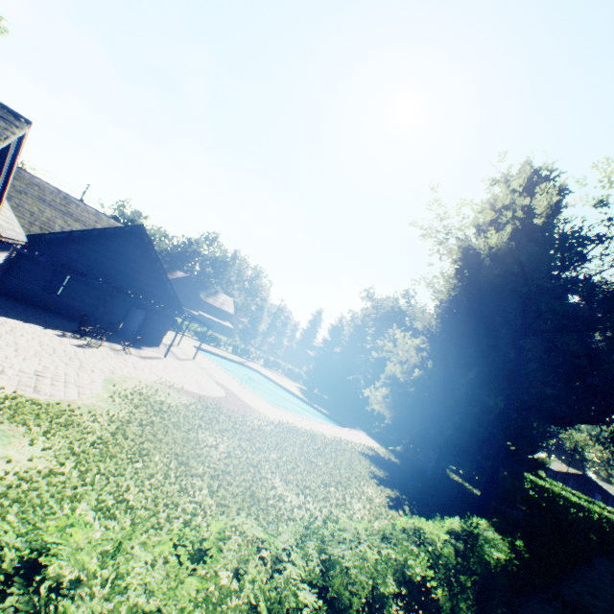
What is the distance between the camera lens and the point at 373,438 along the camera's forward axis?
89.1 ft

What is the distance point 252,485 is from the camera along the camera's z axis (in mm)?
8672

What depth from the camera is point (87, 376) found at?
11.5 m

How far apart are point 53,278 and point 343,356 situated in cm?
3117

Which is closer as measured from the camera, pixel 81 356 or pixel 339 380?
pixel 81 356

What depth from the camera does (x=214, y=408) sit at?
1436 cm

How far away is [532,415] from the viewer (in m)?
19.5

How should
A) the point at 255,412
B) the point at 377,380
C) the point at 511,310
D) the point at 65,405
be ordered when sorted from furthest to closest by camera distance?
the point at 377,380
the point at 511,310
the point at 255,412
the point at 65,405

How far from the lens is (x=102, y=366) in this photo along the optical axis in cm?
1333

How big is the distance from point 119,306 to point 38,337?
882 cm

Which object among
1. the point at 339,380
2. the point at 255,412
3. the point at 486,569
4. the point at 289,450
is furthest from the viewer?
the point at 339,380

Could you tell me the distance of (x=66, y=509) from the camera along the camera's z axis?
5.16 meters

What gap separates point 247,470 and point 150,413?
3.99 m

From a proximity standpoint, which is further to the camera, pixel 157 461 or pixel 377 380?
pixel 377 380

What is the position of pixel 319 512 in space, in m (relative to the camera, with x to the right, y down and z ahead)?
(0.38, 6.07, 9.06)

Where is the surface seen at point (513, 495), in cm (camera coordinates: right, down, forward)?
(1764, 1608, 2619)

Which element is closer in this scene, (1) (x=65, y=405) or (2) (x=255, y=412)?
(1) (x=65, y=405)

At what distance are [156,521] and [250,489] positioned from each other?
3046mm

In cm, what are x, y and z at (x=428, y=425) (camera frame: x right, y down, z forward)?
(729, 712, 1845)

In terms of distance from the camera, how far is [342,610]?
3.77m

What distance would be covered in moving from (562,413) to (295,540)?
42.7 m

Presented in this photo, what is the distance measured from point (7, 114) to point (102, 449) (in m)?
7.01

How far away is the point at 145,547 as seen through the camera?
3.16m
